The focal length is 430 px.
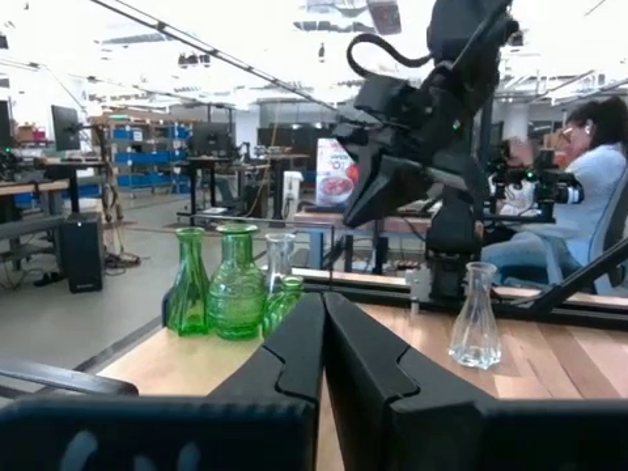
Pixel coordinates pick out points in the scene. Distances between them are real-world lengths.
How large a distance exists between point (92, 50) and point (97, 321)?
3596 millimetres

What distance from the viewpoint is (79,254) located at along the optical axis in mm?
3359

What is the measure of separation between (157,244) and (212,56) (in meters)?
2.328

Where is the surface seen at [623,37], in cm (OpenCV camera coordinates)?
(322.0, -206.9, 461.1)

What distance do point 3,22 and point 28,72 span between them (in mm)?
514

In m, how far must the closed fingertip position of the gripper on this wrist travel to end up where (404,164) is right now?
0.316

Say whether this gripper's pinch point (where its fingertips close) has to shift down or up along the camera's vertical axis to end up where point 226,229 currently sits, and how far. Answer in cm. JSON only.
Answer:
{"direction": "up", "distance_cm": 2.7}

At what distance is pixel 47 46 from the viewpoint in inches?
179.90

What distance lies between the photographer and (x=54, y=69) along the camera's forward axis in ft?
15.338

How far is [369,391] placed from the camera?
68 mm

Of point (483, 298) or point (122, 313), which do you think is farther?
point (122, 313)

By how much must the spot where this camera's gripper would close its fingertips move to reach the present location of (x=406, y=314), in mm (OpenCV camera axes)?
(153, 115, 624)

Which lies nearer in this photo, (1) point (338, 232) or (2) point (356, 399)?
(2) point (356, 399)

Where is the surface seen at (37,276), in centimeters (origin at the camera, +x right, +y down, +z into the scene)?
(-243.4, 36.2, 355.2)

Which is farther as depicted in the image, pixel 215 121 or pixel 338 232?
pixel 215 121

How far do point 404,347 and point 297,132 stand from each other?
5.231 meters

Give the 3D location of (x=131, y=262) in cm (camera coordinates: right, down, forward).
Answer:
(-178.6, 26.2, 402.7)

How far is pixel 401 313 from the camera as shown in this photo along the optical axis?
0.740 meters

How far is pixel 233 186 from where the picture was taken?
209.73 inches

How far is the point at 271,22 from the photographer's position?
16.115 ft

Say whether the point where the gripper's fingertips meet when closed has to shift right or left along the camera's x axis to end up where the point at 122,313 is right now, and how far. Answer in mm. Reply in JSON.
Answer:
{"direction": "left", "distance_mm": 1372}

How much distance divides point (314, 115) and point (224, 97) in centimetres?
113.5

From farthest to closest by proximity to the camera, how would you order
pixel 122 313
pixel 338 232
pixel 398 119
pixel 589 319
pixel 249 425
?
pixel 122 313
pixel 338 232
pixel 589 319
pixel 398 119
pixel 249 425

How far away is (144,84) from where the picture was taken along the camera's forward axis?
5.022 m

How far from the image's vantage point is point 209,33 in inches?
192.97

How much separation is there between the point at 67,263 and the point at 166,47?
9.684ft

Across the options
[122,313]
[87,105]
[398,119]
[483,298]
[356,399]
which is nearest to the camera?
[356,399]
